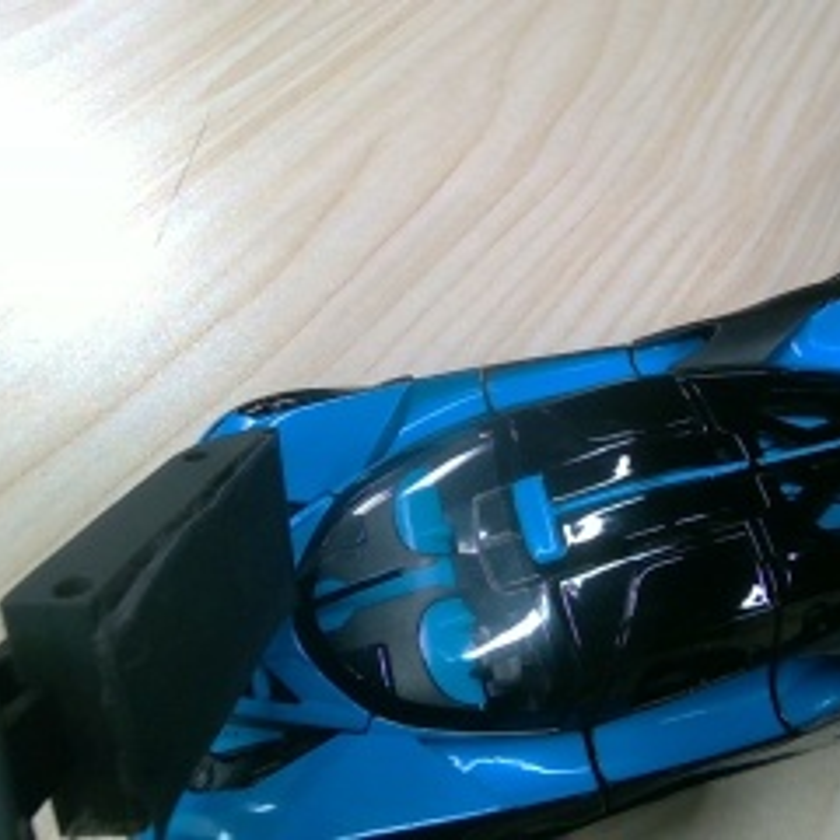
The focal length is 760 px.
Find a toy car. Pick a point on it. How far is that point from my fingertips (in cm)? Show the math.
Where the fingertips would meet: at (597, 470), depth ≈ 11.4 cm
Toy car: at (607, 530), depth ≈ 9.4 cm
Ahead = object depth - fingertip depth = 9.4 - 11.4 = -2.0 cm
Right of the fingertips ≈ 0.0 cm
Down from the fingertips ≈ 0.6 cm
Total distance = √(ahead² + right² + down²) = √((-2.0)² + 0.0² + 0.6²) = 2.1 cm
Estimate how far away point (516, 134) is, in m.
0.187
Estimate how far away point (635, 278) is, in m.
0.164
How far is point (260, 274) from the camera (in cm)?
15.9
